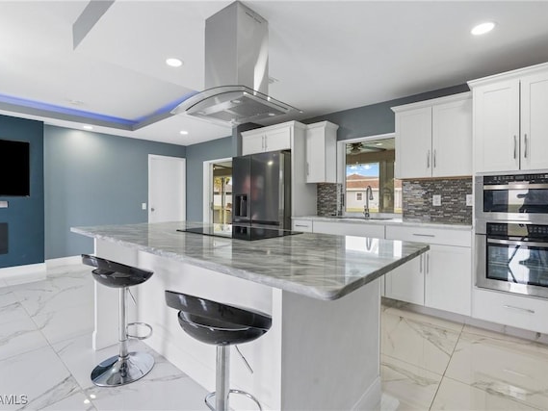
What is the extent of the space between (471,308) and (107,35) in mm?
3693

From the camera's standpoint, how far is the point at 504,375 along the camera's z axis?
6.57 ft

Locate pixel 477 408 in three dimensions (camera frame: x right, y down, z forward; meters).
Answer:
(1.12, 1.12, 1.69)

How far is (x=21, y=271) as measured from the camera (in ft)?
13.9

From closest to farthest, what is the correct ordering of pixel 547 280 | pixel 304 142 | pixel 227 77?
pixel 227 77 < pixel 547 280 < pixel 304 142

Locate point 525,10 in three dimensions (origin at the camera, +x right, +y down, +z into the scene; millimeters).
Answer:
(1660, -1293, 2028)

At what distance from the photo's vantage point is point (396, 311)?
125 inches

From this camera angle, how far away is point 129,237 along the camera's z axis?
1.78 m

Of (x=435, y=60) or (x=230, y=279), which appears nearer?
(x=230, y=279)

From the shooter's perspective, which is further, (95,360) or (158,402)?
(95,360)

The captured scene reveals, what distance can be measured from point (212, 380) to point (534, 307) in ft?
8.27

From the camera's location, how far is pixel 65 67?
299 centimetres

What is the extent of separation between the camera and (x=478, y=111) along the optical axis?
8.89 feet

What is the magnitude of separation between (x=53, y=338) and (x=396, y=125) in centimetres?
386

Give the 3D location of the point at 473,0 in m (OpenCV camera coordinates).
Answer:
(1.25, -1.29, 1.92)

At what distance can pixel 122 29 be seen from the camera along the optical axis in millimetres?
2080

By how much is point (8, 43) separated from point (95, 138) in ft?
9.17

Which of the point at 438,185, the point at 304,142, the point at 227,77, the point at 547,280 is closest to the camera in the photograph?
the point at 227,77

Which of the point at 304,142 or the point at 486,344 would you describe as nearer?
the point at 486,344

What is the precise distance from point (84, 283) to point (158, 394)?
2.87m

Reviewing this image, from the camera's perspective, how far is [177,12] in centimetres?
191

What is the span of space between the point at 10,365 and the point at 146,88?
2.95 m

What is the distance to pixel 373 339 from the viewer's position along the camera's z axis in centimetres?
171
